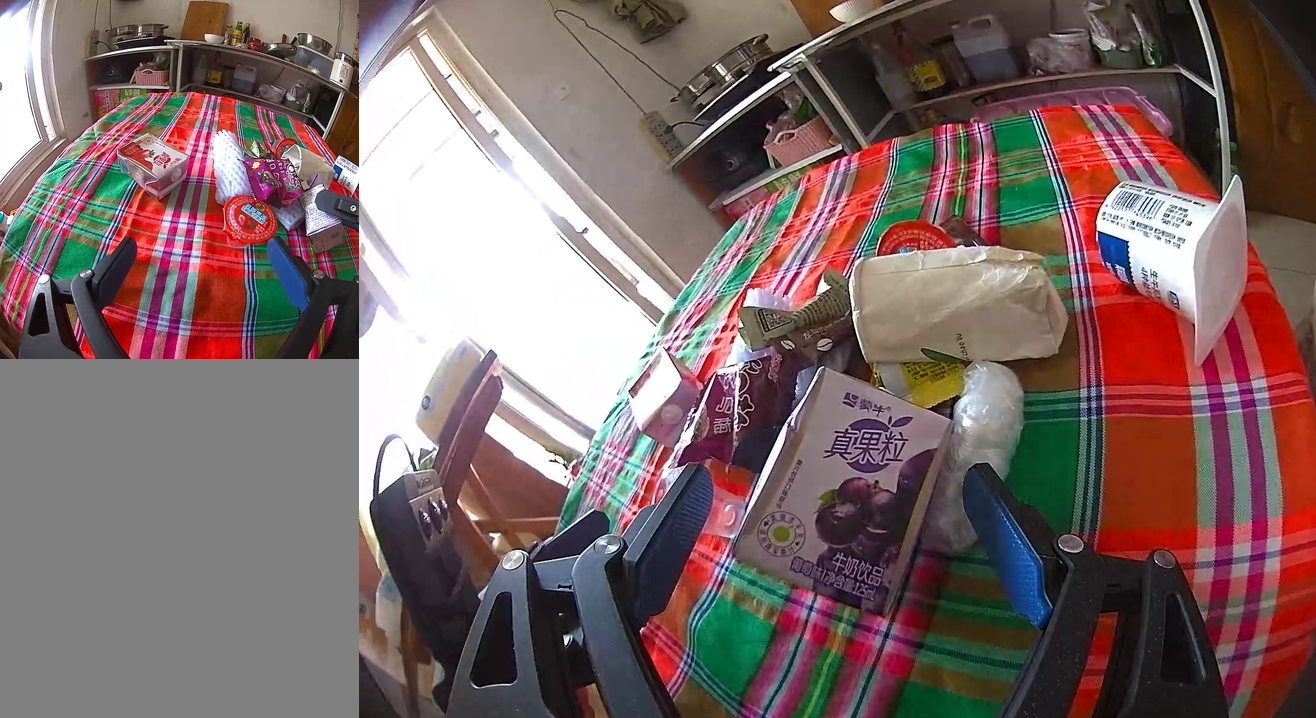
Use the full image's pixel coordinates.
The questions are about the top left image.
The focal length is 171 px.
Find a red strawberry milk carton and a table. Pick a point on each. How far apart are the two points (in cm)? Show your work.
Red strawberry milk carton: pixel (153, 166), depth ≈ 16.6 cm
Table: pixel (66, 221), depth ≈ 14.1 cm
Offset in the image plane ≈ 11.6 cm
Depth offset = 16.6 - 14.1 = 2.5 cm
Distance = √(offset in the image plane² + depth offset²) = √(11.6² + 2.5²) = 11.9 cm
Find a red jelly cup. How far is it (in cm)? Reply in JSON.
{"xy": [248, 221], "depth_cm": 12.7}
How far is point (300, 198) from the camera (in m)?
0.157
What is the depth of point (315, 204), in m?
0.137
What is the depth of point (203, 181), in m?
0.210
